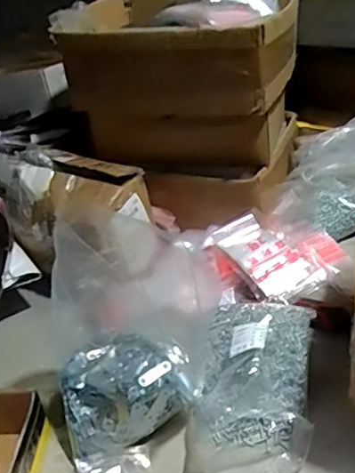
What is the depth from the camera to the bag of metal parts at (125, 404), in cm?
64.6
